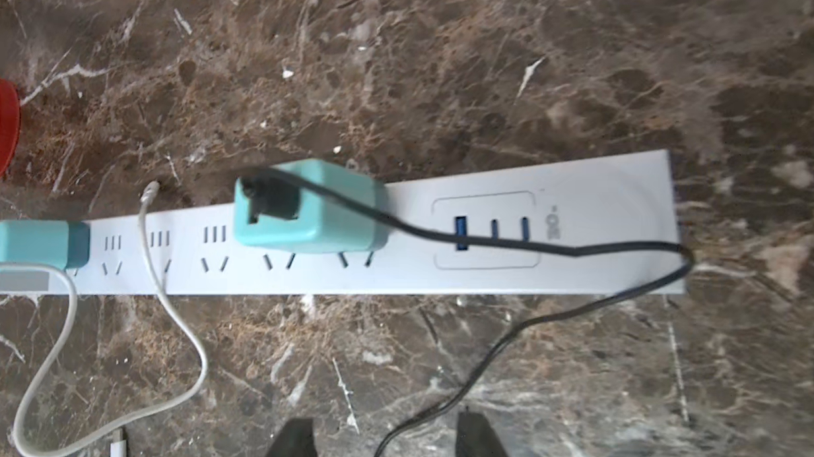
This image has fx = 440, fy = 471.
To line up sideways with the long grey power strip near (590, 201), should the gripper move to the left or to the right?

right

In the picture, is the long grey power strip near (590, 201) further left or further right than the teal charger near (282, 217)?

right

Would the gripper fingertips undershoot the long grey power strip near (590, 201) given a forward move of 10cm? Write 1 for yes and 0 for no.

0

